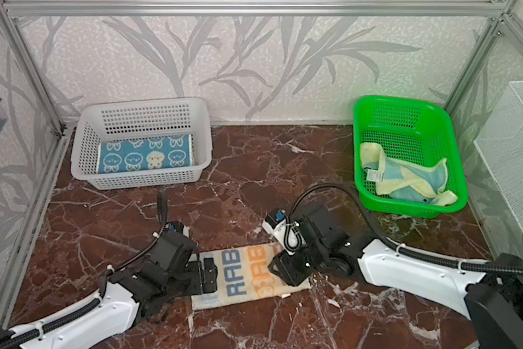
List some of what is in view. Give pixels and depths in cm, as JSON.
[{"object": "blue bunny pattern towel", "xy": [156, 152], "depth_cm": 114.6}, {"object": "white plastic perforated basket", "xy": [167, 141], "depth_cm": 117.1}]
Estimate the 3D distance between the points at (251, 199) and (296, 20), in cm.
47.6
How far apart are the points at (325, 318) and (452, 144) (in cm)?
57.3
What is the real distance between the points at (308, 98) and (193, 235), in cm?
54.5
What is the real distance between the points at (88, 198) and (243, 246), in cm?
43.6
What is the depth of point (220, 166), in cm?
114.4
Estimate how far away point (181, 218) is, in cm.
103.3
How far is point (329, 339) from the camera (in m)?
0.84
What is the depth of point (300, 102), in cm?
123.1
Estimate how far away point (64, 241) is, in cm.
98.7
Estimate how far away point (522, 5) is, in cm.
94.3
